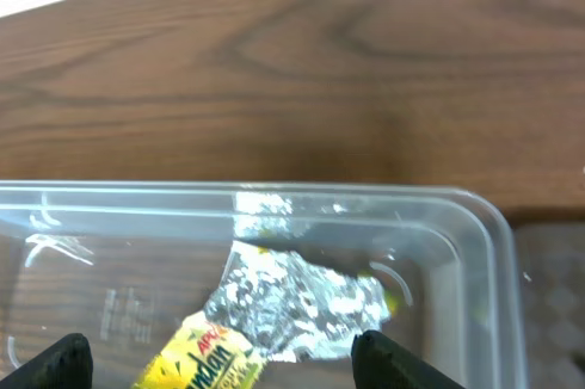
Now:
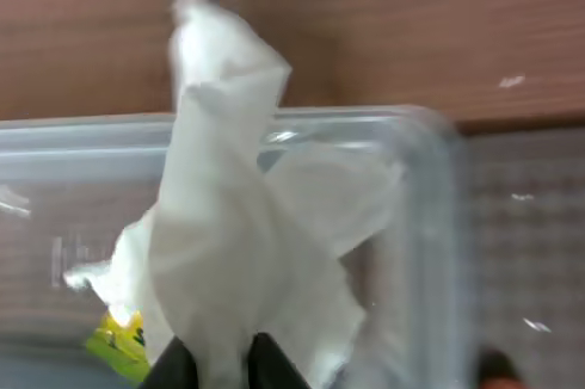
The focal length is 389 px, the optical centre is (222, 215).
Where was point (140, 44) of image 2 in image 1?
[207, 121]
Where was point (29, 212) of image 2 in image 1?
[91, 264]
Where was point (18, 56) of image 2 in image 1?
[102, 127]
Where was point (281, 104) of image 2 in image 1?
[336, 179]
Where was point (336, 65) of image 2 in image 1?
[389, 146]
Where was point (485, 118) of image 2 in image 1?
[550, 206]
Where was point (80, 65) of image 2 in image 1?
[153, 136]
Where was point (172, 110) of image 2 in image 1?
[230, 180]
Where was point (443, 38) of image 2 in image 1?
[501, 126]
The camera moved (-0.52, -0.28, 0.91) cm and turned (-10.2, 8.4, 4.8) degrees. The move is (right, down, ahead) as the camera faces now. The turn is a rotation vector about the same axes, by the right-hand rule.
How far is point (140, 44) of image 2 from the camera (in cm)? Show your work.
Match in image 1: (207, 121)
Lens distortion: small
Without the rotation = (207, 121) rotated by (10.2, -8.4, -4.8) degrees = (135, 45)
Parallax in x = 135 − 140 = -5 px, too small to triangulate
Depth by eye ≈ 26.6 cm
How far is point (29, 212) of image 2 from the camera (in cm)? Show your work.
Match in image 1: (91, 264)
Lens distortion: small
Without the rotation = (91, 264) rotated by (10.2, -8.4, -4.8) degrees = (27, 209)
Parallax in y = 209 − 212 = -3 px, too small to triangulate
Depth by eye ≈ 26.7 cm
